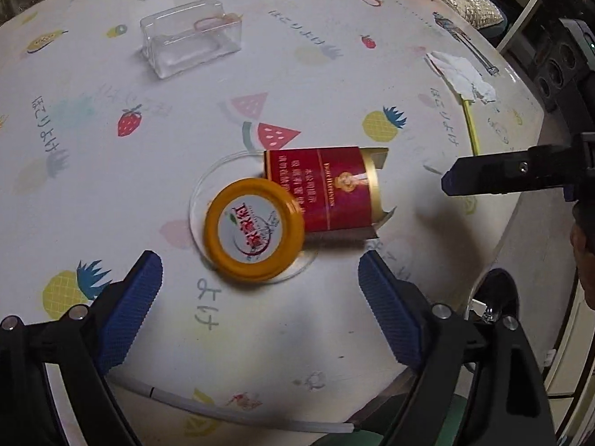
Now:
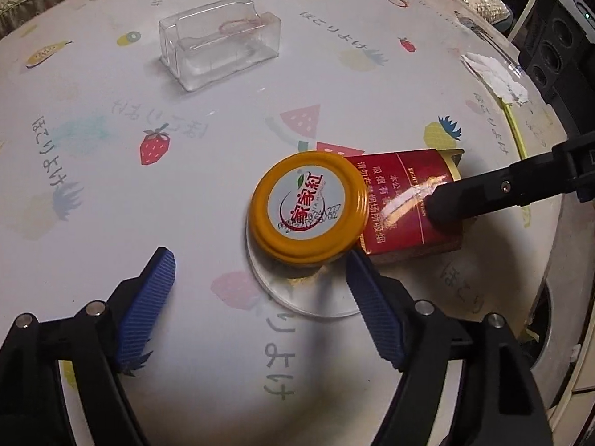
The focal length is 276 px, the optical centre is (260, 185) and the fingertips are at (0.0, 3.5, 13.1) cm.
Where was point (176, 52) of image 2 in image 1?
[151, 46]
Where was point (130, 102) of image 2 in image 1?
[113, 86]
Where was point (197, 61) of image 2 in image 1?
[169, 54]
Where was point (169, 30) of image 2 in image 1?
[148, 28]
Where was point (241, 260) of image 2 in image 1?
[185, 212]
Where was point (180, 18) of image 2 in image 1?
[157, 17]
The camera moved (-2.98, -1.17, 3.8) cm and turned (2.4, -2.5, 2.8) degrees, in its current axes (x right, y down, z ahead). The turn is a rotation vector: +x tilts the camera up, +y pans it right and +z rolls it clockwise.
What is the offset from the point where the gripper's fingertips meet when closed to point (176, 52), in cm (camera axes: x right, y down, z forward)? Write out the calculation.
Match in image 1: (151, 46)
Lens distortion: too large to triangulate
Depth by eye: about 17.1 cm
Right of the camera: about -5.9 cm
Down from the camera: about -9.4 cm
From the fingertips = (right, down, depth) - fingertips = (-5.9, -9.4, 17.1) - (0.0, 3.5, 13.1) = (-5.9, -12.9, 4.0) cm
If I closed now, would that point be between the fingertips? no
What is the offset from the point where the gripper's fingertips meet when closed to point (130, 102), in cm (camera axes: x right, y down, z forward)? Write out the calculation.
Match in image 1: (113, 86)
Lens distortion: too large to triangulate
Depth by eye: about 17.9 cm
Right of the camera: about -9.5 cm
Down from the camera: about -6.1 cm
From the fingertips = (right, down, depth) - fingertips = (-9.5, -6.1, 17.9) - (0.0, 3.5, 13.1) = (-9.5, -9.6, 4.8) cm
If I closed now, would that point be between the fingertips? no
